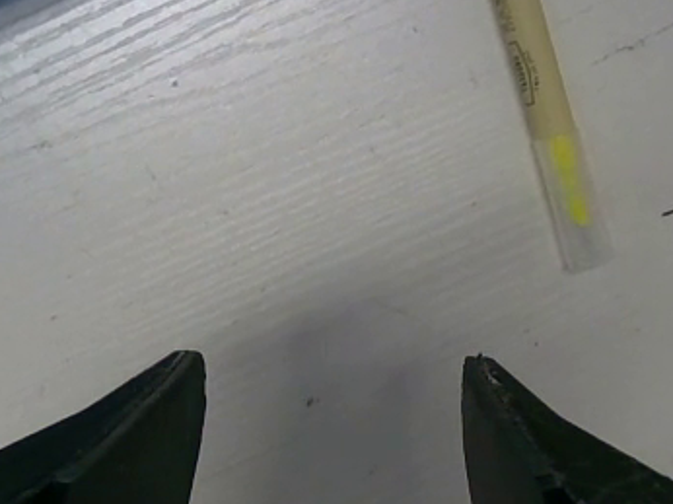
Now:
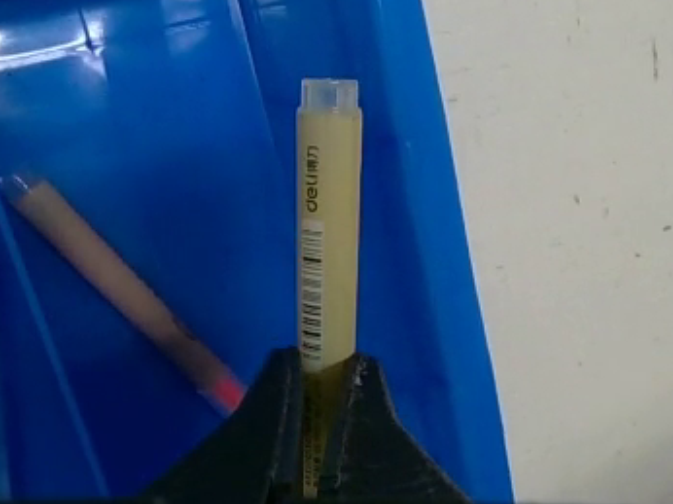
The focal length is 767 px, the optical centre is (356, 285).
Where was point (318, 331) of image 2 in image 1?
moved
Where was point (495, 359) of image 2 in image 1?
out of view
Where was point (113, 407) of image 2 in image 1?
out of view
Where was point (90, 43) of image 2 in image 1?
out of view
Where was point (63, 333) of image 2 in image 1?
out of view
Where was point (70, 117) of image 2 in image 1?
out of view
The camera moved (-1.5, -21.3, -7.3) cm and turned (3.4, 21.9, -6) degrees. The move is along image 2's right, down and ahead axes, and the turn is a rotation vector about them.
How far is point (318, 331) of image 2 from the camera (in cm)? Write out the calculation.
In image 1: it moved, so can't triangulate
Depth by eye ≈ 13.5 cm
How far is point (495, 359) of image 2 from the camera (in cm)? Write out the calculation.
In image 1: out of view, so can't triangulate
Depth by eye ≈ 29.3 cm
